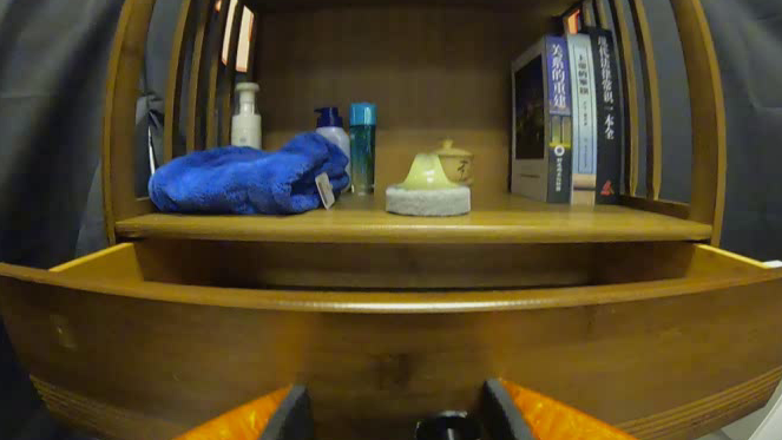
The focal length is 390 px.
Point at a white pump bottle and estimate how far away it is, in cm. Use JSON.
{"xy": [245, 116], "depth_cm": 50.5}
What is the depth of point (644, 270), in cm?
34.4
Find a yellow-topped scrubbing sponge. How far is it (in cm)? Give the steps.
Position in the image: (428, 191)
Edge pixels: (395, 184), (466, 184)
Apparent size = 466 - 395 = 71 px
Actual size: about 6.3 cm
Distance = focal length * actual size / apparent size = 390 * 6.3 / 71 = 34.6 cm
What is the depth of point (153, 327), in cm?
13.8
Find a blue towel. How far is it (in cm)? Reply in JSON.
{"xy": [248, 179], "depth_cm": 30.6}
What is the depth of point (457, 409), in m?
0.15
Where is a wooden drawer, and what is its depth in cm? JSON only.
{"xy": [401, 350], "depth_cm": 14.1}
